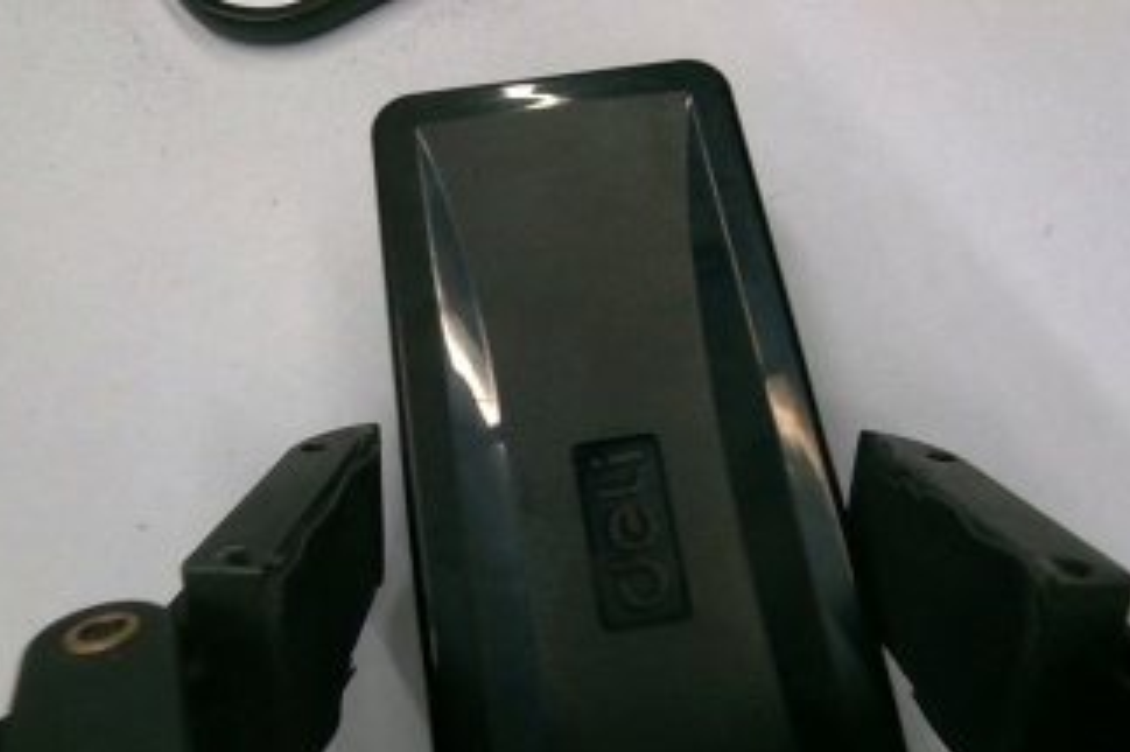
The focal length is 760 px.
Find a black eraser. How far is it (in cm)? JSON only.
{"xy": [620, 473], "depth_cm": 8.7}
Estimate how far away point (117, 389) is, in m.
0.119
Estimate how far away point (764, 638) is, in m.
0.082
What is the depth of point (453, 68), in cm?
13.6
